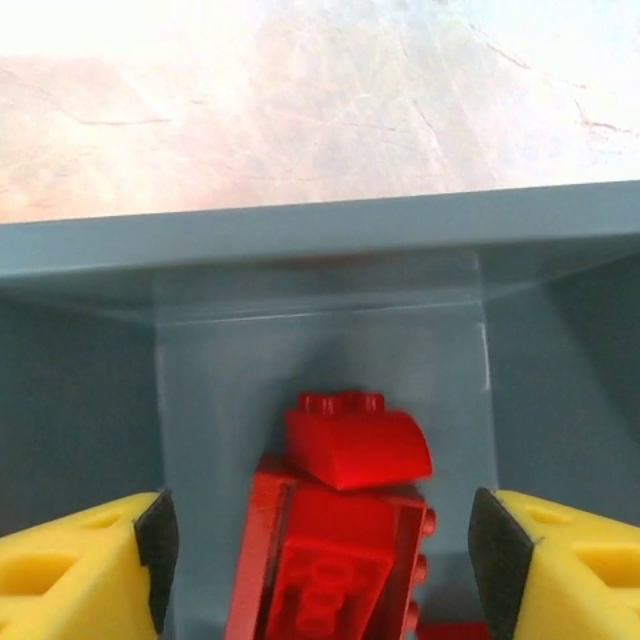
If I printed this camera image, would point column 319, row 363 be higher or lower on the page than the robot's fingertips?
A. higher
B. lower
A. higher
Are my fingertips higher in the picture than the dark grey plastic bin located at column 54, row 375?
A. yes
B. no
B. no
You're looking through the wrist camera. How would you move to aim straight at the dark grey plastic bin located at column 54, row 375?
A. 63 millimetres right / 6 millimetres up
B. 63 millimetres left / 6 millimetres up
B. 63 millimetres left / 6 millimetres up
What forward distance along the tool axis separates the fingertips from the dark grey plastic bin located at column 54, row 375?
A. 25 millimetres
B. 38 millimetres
B. 38 millimetres
